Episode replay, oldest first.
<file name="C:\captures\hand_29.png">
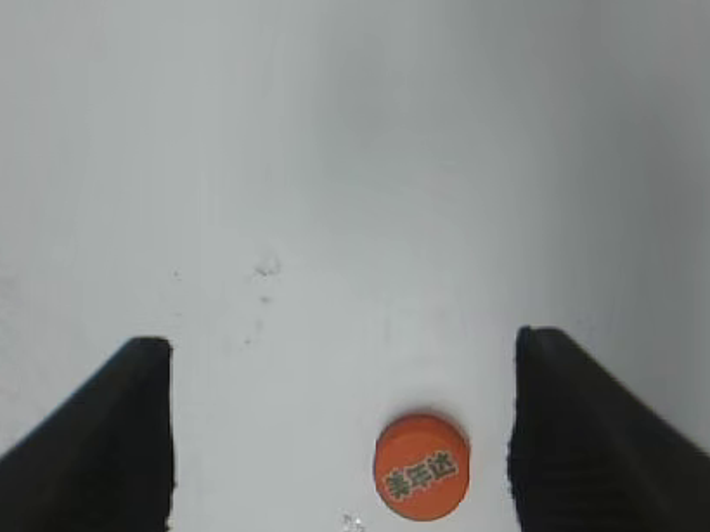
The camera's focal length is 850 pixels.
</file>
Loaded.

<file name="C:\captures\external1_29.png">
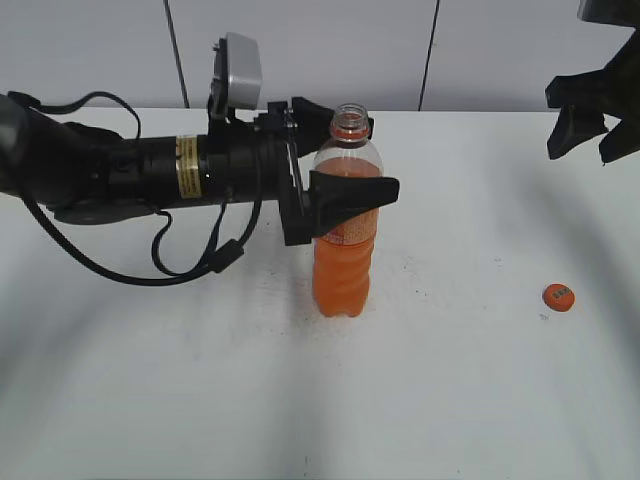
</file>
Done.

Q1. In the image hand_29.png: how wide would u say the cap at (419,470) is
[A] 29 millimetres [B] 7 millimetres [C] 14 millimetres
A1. [A]

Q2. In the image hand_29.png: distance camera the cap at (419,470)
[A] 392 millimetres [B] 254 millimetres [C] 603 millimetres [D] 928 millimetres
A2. [B]

